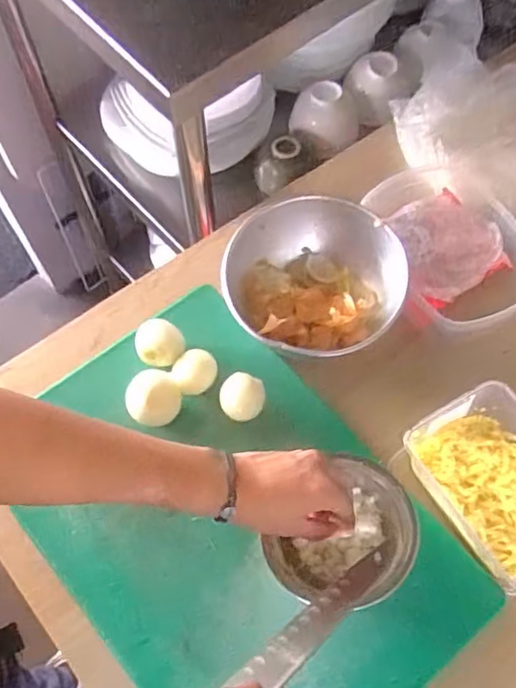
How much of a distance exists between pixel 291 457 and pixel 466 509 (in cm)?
18.9

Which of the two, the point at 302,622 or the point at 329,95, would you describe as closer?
the point at 302,622

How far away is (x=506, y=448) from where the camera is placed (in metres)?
0.548

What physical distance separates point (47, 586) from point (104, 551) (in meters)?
0.069

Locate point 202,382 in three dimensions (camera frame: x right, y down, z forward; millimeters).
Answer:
(-54, 41, 573)

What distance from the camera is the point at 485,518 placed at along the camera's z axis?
51.0 cm

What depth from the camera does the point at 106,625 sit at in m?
0.482

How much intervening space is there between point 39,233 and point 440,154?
98.6 cm

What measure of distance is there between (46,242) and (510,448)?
1.204m

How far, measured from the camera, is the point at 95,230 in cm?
141.0

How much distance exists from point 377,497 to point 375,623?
112 millimetres

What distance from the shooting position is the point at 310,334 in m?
0.604

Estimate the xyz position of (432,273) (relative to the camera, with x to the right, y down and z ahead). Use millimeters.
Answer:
(188, -71, 640)

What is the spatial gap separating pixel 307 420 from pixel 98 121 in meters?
0.750

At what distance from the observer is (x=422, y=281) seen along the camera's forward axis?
0.628m

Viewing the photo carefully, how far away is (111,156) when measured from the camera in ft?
3.598

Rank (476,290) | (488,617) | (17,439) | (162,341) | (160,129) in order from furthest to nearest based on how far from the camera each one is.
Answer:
(160,129), (476,290), (162,341), (488,617), (17,439)

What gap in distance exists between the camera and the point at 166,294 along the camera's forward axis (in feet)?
2.280

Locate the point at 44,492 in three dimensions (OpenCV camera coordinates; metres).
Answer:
(-0.143, 0.101, 0.385)

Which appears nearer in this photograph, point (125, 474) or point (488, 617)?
point (125, 474)

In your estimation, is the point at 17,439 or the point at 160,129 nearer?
the point at 17,439

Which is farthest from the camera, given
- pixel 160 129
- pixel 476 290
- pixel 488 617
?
pixel 160 129

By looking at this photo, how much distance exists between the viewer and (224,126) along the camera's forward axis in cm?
97.0
